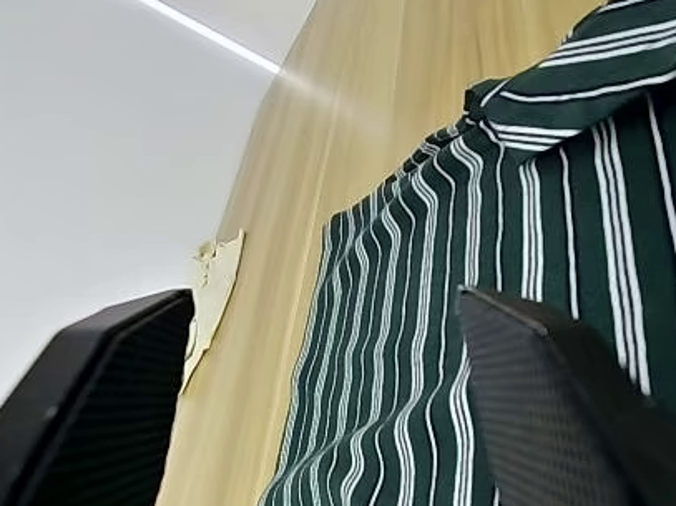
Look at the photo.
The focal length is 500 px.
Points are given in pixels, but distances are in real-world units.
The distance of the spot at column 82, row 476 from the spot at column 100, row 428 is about 0.2 inches.
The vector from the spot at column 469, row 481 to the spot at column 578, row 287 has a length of 3.2 inches.
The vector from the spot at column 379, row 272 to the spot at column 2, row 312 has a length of 22.7 inches.
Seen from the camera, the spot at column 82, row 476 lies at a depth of 2.4 inches.
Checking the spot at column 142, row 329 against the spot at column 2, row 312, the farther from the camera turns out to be the spot at column 2, row 312.
